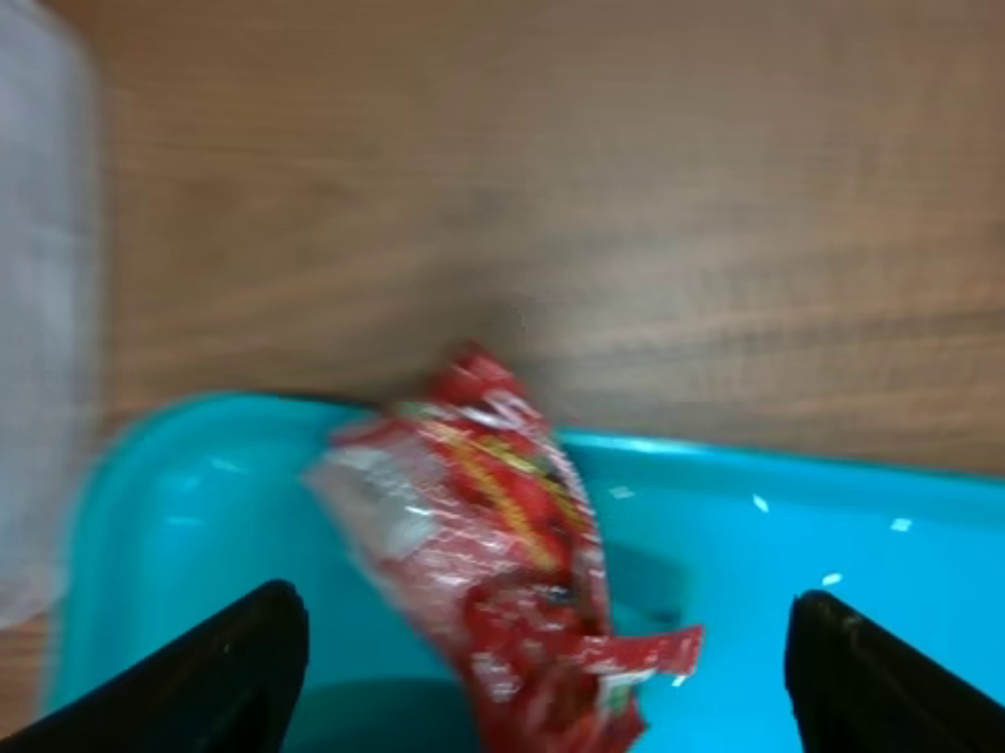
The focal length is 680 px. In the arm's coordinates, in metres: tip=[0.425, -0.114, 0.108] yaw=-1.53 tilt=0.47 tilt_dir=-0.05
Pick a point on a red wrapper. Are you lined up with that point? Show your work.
Red wrapper: pixel (455, 500)
Where the gripper would land: (529, 507)
Offset right in the image ≈ -0.020 m
Offset up in the image ≈ 0.002 m
Image right, in the arm's axes = (cos(yaw), sin(yaw)) = (cos(-1.53), sin(-1.53)) = (0.041, -0.999)
Image up, in the arm's axes = (-sin(yaw), cos(yaw)) = (0.999, 0.041)
Move = offset right × image right + offset up × image up = -0.020 × (0.041, -0.999) + 0.002 × (0.999, 0.041) = (0.001, 0.020) m
Target = tip + move = (0.425, -0.114) + (0.001, 0.020) = (0.426, -0.094) m
Distance to move = √(0.001² + 0.020²) = 0.02002 m
Lined up (within 0.02 m)? 0.02002 ≥ 0.02, so no
